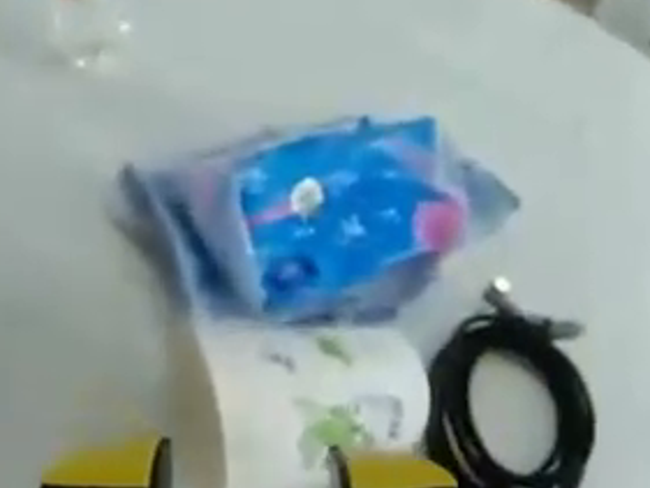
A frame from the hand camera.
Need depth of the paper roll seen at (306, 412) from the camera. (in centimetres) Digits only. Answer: 14.1
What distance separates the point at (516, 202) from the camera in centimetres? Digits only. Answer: 29.7
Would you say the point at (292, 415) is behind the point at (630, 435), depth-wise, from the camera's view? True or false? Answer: false
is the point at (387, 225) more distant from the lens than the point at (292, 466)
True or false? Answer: true
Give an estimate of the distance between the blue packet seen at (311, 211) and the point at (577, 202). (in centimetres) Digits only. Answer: 24.7
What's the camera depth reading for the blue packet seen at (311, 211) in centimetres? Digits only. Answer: 23.6
